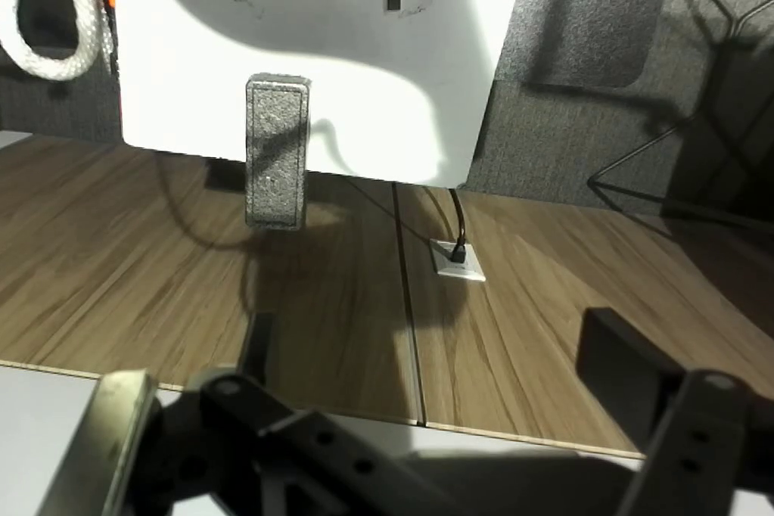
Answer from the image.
Please, the length of the eraser? Tell me briefly.
About 12.2 centimetres, I think.
Quick check: the eraser wider than 6 centimetres? Return a boolean.
false
Please compare the eraser and the tabletop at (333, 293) and say which is nearer to the camera. Tell me briefly.
the eraser
Distance between the eraser at (278, 156) and the tabletop please
Tell me briefly.
Roughly 41.2 centimetres.
